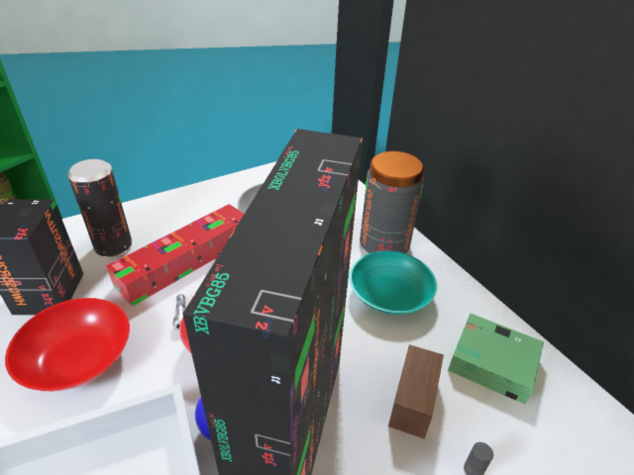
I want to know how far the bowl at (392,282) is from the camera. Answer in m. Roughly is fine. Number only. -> 0.65
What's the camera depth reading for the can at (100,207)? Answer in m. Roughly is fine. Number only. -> 0.62
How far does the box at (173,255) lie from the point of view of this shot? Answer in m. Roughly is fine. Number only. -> 0.63
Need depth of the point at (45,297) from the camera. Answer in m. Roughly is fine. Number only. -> 0.57
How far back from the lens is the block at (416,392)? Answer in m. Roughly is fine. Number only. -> 0.48
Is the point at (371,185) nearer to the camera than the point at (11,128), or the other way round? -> point at (371,185)
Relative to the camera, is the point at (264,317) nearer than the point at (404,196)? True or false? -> True
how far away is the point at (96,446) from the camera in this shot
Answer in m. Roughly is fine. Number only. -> 0.47
